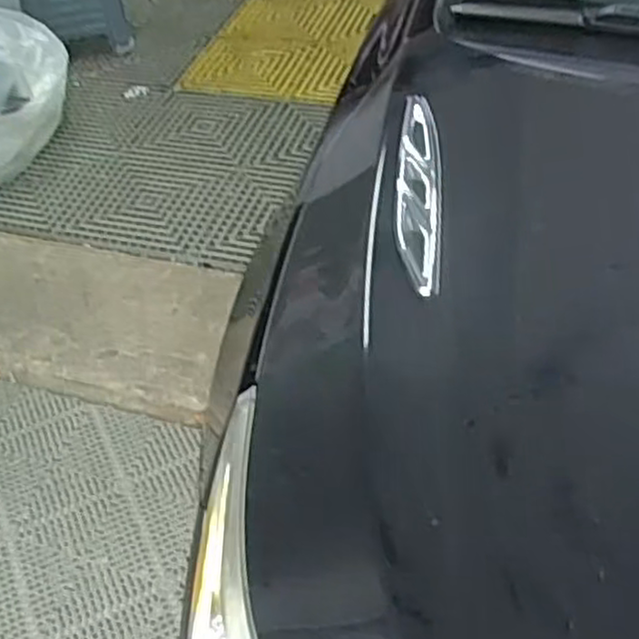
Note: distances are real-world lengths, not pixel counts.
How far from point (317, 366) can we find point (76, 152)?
1578mm

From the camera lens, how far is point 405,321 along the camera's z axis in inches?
29.21

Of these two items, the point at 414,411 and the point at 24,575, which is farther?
the point at 24,575

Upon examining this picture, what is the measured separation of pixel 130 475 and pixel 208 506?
2.824 ft

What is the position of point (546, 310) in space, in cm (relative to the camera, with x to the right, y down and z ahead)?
(21.9, -0.7, 72.7)

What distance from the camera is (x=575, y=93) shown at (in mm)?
894

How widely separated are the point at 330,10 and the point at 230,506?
2.234 metres

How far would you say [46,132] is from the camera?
190.9cm

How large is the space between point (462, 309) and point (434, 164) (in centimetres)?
20.1

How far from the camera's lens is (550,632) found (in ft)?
1.885

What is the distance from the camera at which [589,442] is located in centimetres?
64.0

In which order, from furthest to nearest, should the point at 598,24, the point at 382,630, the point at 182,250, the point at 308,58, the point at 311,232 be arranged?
the point at 308,58 > the point at 182,250 > the point at 598,24 > the point at 311,232 > the point at 382,630

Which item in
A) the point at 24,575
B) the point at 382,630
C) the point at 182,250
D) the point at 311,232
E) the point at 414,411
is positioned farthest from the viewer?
the point at 182,250

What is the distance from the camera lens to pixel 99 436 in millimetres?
1621

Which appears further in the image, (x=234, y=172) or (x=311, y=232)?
(x=234, y=172)

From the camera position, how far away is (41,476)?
5.043 ft

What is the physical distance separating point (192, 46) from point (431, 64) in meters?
1.685

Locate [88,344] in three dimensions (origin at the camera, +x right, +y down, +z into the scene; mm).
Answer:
(-567, 61, 1738)

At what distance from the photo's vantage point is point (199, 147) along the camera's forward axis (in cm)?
217.6

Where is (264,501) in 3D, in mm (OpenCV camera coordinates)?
(-53, 175, 686)

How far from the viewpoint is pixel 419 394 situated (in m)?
0.695

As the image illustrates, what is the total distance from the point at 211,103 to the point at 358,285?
5.510 ft
